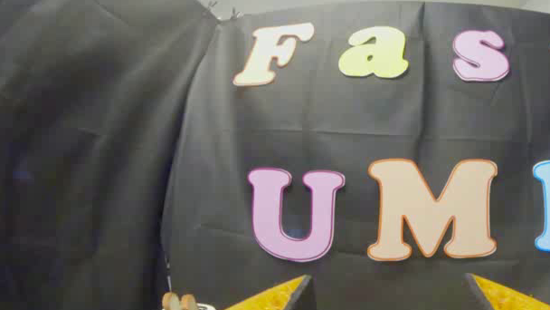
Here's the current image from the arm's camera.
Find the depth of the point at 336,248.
75.3 centimeters, roughly.

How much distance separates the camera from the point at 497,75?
Close to 67.7 centimeters.

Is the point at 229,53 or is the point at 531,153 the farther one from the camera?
The point at 229,53, it's more distant.

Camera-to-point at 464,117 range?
Its depth is about 69.8 centimeters.

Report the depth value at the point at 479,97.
It's 69.3 centimeters away.

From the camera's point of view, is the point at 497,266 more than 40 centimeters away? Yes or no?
yes

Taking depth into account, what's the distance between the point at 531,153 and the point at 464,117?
Around 23.2 centimeters, point to point.

